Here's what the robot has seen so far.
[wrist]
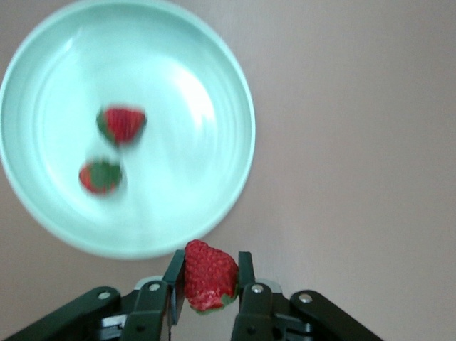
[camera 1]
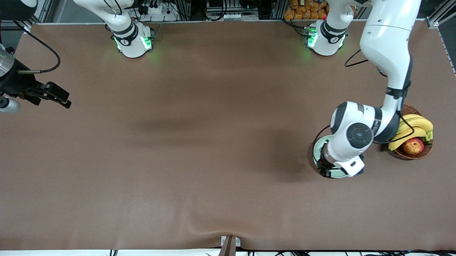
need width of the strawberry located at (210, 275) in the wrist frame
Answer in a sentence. Side to side, the width of the strawberry located at (210, 275) in the wrist frame is about 2.6 centimeters.
